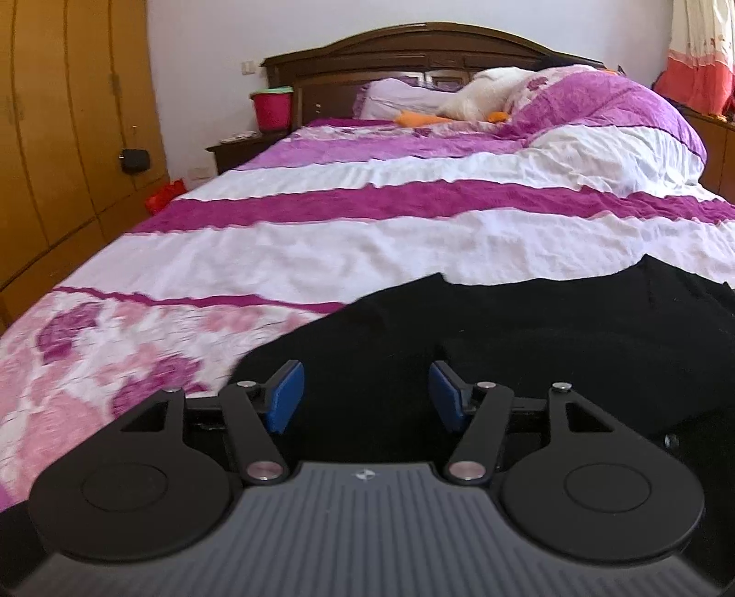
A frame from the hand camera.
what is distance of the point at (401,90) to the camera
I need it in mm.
1612 mm.
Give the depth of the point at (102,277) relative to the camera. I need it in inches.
16.1 in.
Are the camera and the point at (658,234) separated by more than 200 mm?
Yes.
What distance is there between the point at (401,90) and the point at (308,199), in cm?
138.6 cm.
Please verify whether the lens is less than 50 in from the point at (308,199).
Yes.
